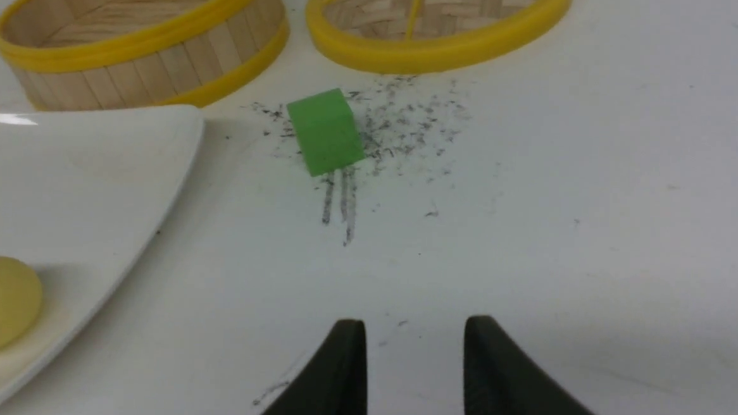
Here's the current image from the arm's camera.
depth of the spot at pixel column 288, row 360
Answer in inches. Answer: I'd say 10.1 inches.
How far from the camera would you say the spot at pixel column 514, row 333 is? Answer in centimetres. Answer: Looks like 24.4 centimetres.
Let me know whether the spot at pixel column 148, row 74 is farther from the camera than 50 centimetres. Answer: no
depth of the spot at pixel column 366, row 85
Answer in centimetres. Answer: Estimated at 41.9 centimetres.
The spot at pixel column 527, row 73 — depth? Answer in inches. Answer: 15.3 inches or so.
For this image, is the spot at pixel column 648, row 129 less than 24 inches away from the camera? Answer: yes
